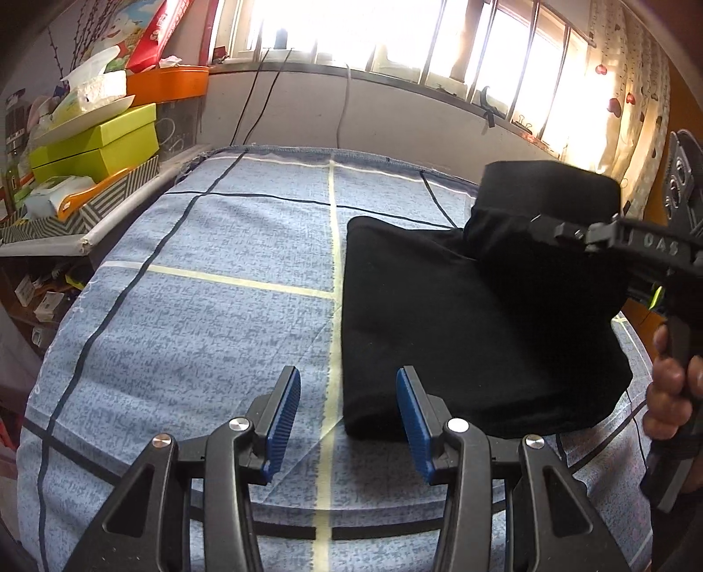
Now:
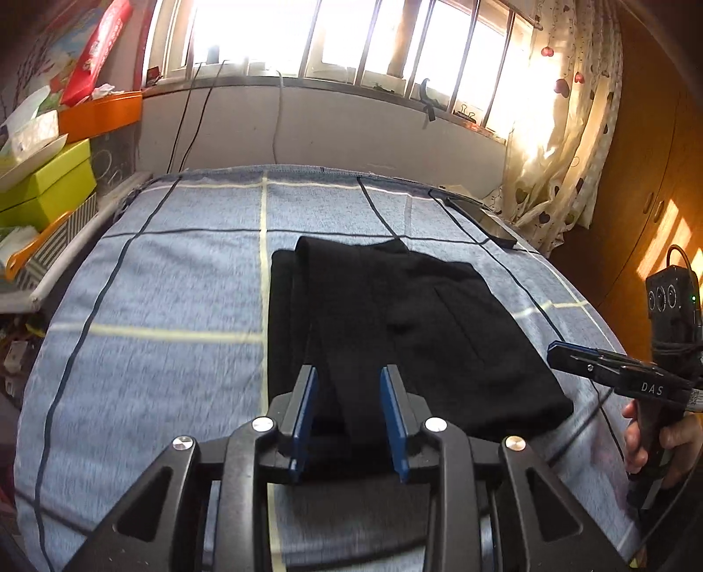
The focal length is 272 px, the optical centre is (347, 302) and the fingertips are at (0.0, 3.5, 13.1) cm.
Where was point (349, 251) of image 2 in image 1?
[409, 236]
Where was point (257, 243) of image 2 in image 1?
[328, 215]
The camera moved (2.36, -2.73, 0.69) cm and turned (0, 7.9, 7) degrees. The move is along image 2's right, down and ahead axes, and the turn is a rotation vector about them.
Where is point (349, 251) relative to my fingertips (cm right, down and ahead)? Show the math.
Match in image 1: (409, 236)
Lens distortion: too large to triangulate
Depth ≈ 24.4 cm
Right of the camera = (x - centre x) × depth / focal length = (349 - 347) × 24.4 / 272 = 0.2 cm
Down from the camera = (y - centre y) × depth / focal length = (251 - 302) × 24.4 / 272 = -4.6 cm
From the fingertips = (right, down, depth) - fingertips = (0.2, -4.6, 24.4) - (0.0, 3.5, 13.1) = (0.2, -8.1, 11.3) cm
Is that point where the fingertips would close? no
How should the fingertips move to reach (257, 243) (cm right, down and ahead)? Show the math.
Match in image 1: (328, 215)
Lens distortion: small
Without the rotation = (328, 215) rotated by (0, -7.9, -7) degrees = (279, 218)
Disparity in y = 218 - 243 = -25 px
Pixels from centre = 218 - 302 = -84 px
Depth = (focal length × move down - pixels from centre × move ahead) / disparity = (272 × (-2.73) - (-84) × 0.69) / (-25) = (-742.56 - (-57.96)) / (-25) = -684.6 / (-25) = 27.4 cm
Right of the camera ≈ -9.5 cm
Down from the camera ≈ -6.3 cm
From the fingertips = (right, down, depth) - fingertips = (-9.5, -6.3, 27.4) - (0.0, 3.5, 13.1) = (-9.5, -9.8, 14.3) cm
Is that point where the fingertips would close? no
